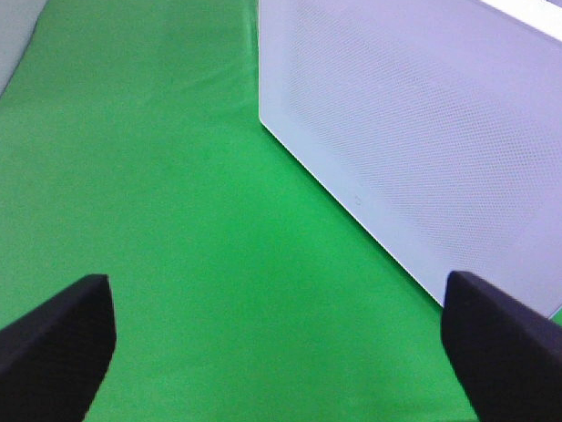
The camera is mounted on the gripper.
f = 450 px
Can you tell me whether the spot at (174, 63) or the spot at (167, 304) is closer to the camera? the spot at (167, 304)
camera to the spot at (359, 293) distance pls 15.4 inches
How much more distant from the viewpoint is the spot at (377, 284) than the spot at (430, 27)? 5.4 inches
